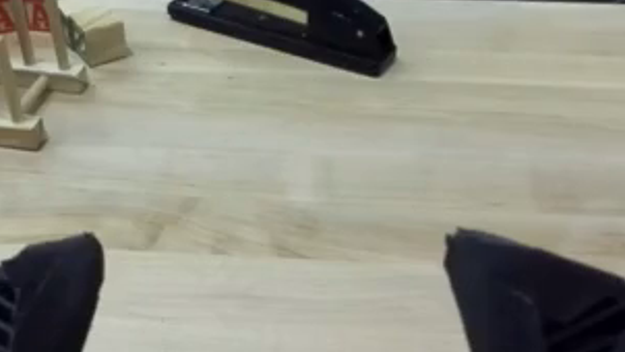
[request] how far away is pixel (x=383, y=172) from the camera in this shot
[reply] approximately 45.8 centimetres
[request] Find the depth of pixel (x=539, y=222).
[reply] approximately 42.9 centimetres
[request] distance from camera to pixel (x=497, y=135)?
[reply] approximately 49.2 centimetres
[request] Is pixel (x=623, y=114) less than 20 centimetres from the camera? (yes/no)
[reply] no
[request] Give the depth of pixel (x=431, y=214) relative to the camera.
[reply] approximately 43.1 centimetres
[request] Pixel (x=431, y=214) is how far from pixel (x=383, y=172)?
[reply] approximately 4.3 centimetres
